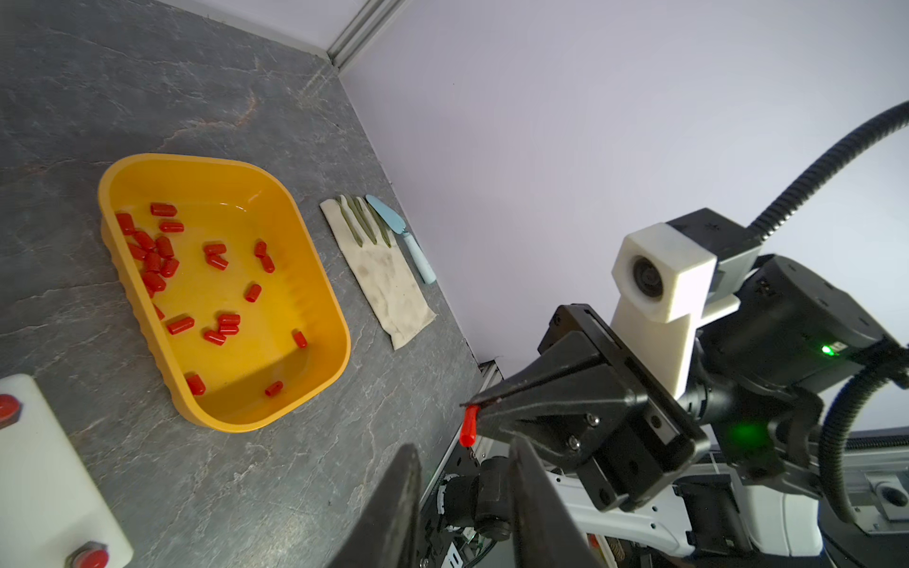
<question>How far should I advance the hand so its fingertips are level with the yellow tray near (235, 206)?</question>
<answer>~313 mm.</answer>
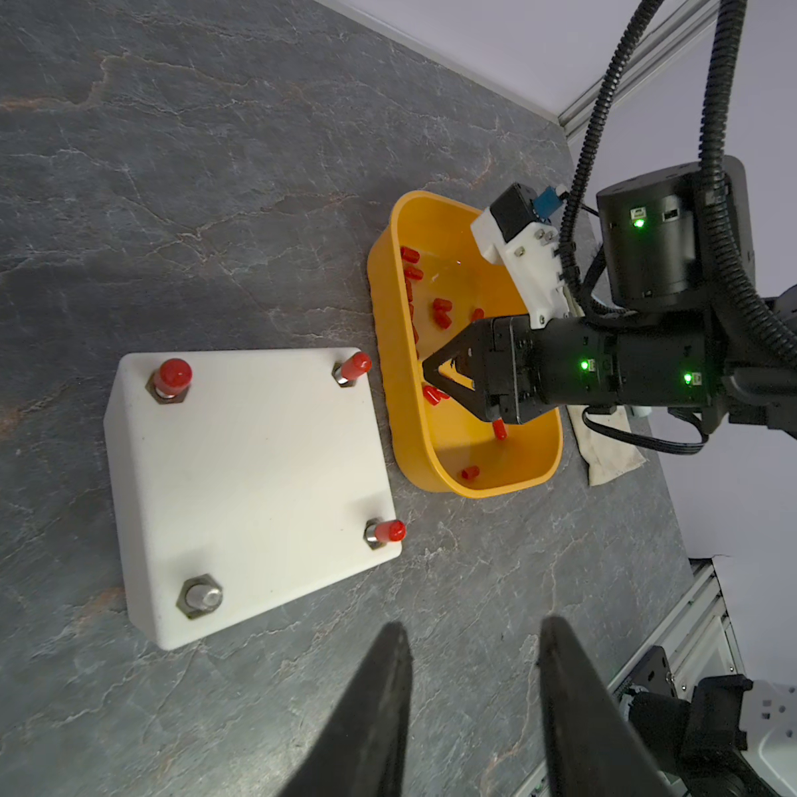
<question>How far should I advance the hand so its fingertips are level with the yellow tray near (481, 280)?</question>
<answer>~418 mm.</answer>
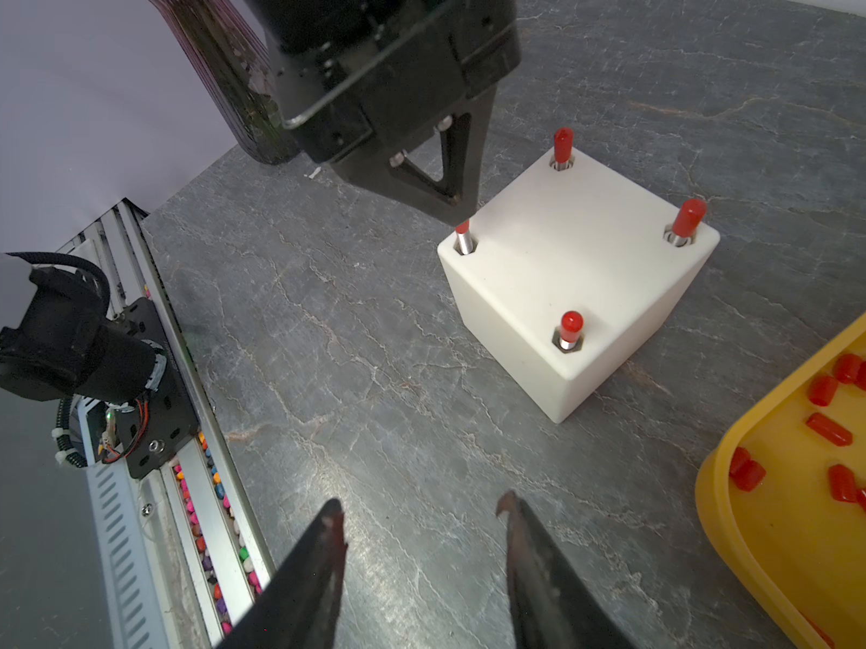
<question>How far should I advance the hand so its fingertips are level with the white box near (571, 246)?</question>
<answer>~136 mm.</answer>
